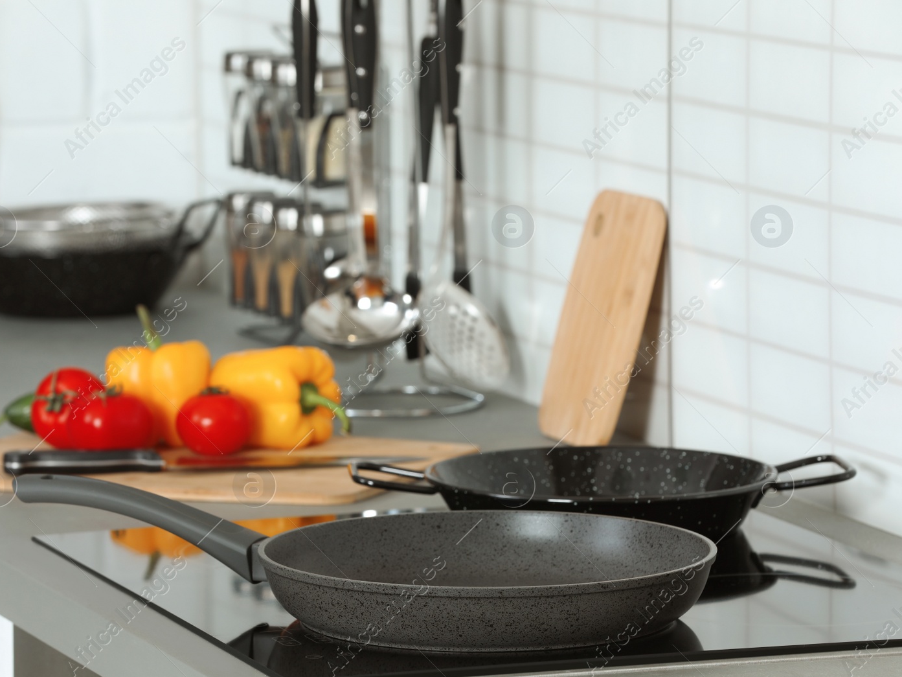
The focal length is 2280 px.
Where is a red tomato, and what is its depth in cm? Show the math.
Position in the image: (111, 423)
Edge pixels: (67, 423), (153, 423)
Apparent span = 153 - 67 = 86 px
Actual span ≈ 6.5 cm
Distance from the camera = focal length * actual span / apparent span = 2280 * 6.5 / 86 = 172.3 cm
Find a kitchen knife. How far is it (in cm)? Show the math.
Position in the image: (174, 462)
Edge pixels: (3, 462), (423, 459)
Apparent span = sqrt((423 - 3)^2 + (462 - 459)^2) = 420 px
Actual span ≈ 31.1 cm
Distance from the camera = focal length * actual span / apparent span = 2280 * 31.1 / 420 = 168.8 cm
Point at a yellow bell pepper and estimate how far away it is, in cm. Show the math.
Position in the image: (283, 394)
Edge pixels: (218, 361), (350, 428)
Apparent span = sqrt((350 - 218)^2 + (428 - 361)^2) = 148 px
Actual span ≈ 11.5 cm
Distance from the camera = focal length * actual span / apparent span = 2280 * 11.5 / 148 = 177.2 cm
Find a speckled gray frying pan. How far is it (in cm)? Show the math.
Position in the image: (440, 567)
Edge pixels: (21, 495), (699, 593)
Apparent span = sqrt((699 - 21)^2 + (593 - 495)^2) = 685 px
Actual span ≈ 40.7 cm
Distance from the camera = focal length * actual span / apparent span = 2280 * 40.7 / 685 = 135.5 cm
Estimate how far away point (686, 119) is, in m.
1.70
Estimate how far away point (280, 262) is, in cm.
217.5
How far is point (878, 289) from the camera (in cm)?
152.5
